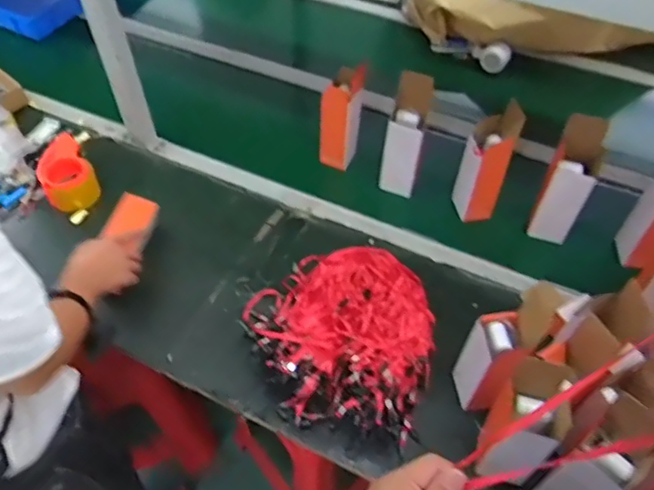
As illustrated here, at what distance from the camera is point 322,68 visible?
70.14 inches

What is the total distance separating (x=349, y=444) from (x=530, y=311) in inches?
15.06

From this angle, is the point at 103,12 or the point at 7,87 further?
the point at 7,87

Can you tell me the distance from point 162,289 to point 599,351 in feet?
2.381

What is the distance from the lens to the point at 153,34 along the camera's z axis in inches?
58.30

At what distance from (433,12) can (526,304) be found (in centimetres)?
84.1

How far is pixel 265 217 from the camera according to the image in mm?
1168

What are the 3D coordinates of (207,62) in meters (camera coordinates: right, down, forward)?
(-0.304, -0.463, 1.474)

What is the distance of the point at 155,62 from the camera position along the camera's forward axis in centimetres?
153.0

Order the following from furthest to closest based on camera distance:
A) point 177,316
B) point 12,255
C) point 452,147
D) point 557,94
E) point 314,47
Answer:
point 314,47, point 557,94, point 452,147, point 177,316, point 12,255

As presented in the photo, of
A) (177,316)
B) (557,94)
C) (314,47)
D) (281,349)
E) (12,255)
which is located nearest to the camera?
(12,255)

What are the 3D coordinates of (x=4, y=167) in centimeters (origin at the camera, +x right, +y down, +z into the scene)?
(-67.6, -16.2, 120.4)

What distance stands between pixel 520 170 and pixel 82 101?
1.238 metres

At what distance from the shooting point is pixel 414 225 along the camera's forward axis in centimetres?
144.0

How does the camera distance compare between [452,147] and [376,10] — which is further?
[376,10]

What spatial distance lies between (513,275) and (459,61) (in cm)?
66.9

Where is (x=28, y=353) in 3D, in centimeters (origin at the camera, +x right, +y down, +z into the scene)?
(-32.0, 11.7, 61.7)

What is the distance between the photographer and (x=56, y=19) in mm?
1487

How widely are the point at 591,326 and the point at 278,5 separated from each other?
134.0cm

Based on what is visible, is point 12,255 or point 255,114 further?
point 255,114

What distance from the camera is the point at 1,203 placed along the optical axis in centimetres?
117.5

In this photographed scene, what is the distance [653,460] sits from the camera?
2.116 feet

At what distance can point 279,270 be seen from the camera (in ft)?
3.577
